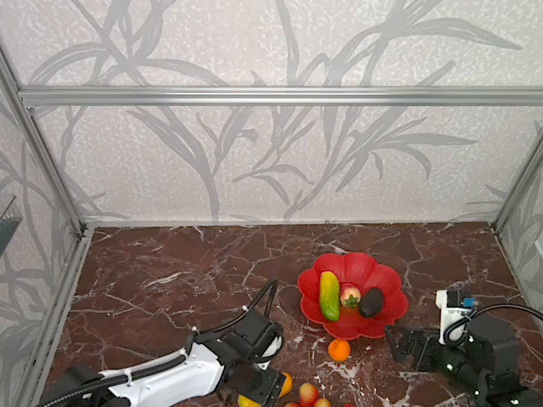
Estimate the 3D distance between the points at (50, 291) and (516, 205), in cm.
125.3
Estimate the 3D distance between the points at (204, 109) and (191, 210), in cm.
32.0
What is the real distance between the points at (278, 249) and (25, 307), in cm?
62.6
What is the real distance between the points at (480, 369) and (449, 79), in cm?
65.2
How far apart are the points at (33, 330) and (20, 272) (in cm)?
15.2
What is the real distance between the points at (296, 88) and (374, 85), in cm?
17.3
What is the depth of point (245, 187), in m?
1.185
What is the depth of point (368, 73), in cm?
95.0
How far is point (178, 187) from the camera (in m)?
1.183
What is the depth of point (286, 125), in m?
1.049
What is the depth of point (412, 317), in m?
1.054
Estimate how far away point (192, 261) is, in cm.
115.9
